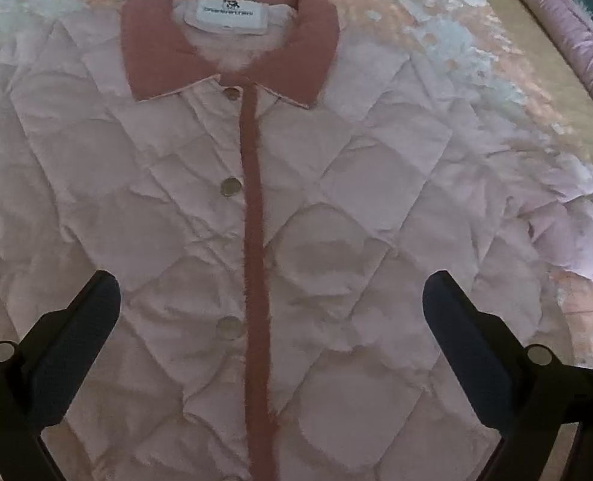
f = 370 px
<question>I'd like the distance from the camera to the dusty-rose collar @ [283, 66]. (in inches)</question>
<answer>Approximately 11.9 inches.</answer>
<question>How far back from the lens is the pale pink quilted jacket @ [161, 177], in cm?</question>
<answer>Approximately 24.5 centimetres.</answer>
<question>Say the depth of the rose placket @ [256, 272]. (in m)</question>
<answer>Approximately 0.234 metres.</answer>
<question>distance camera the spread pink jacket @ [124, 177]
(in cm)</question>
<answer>Approximately 23.8 centimetres.</answer>
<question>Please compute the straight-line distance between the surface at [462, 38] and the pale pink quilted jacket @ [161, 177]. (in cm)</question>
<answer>Approximately 47.4 centimetres.</answer>
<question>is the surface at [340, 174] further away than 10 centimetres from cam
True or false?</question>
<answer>True.</answer>
